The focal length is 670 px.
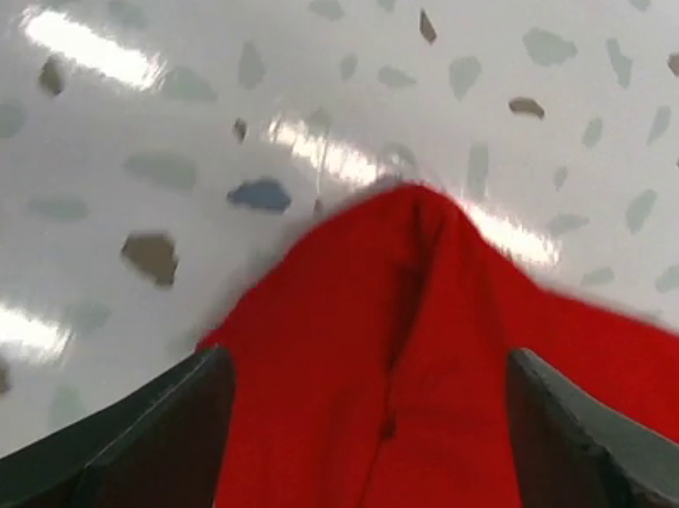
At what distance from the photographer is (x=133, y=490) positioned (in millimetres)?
95

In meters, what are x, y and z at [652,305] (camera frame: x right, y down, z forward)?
(0.125, 0.021, 0.254)

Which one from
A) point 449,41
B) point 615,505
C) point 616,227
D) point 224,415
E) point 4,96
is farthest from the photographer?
point 616,227

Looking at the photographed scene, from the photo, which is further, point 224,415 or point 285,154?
point 285,154

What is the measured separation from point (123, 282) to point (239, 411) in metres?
0.057

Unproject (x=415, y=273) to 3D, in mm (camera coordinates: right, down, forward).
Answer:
(26, 7, 227)

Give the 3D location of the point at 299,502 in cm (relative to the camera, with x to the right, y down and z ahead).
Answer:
(-1.4, 8.7, 23.5)

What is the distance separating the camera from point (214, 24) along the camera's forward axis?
20.3 centimetres

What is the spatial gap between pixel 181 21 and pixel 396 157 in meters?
0.078

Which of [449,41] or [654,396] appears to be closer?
[449,41]

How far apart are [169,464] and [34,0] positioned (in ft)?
0.475

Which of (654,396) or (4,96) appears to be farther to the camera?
(654,396)

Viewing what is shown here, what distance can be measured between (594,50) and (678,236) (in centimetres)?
8.2

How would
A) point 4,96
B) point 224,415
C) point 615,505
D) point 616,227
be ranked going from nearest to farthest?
point 615,505 → point 224,415 → point 4,96 → point 616,227

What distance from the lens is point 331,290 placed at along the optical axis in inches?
8.70

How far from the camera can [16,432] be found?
21.5cm

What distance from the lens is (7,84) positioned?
19.5 centimetres

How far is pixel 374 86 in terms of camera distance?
0.216 metres

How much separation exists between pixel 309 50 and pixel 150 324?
100 mm

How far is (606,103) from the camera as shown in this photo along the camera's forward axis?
23.3 cm

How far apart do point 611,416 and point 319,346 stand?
0.443 ft

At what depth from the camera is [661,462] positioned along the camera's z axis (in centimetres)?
8.0

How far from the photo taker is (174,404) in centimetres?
11.2
